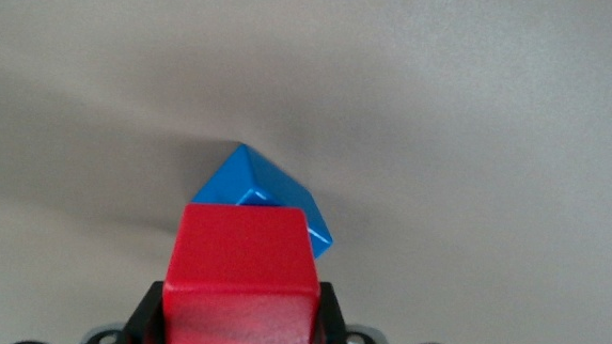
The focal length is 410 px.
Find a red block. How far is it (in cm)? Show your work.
Pixel: (240, 286)
Edge pixels: (163, 296), (317, 300)
Size in the image = √((317 − 163)² + (300 − 296)²) = 154 px
True size ≈ 4.9 cm
Distance = focal length × true size / size in the image = 410 × 4.9 / 154 = 13.0 cm
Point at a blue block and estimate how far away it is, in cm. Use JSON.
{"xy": [247, 180], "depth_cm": 17.9}
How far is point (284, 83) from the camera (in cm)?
20.4
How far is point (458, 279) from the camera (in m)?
0.274
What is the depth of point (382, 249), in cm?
25.4
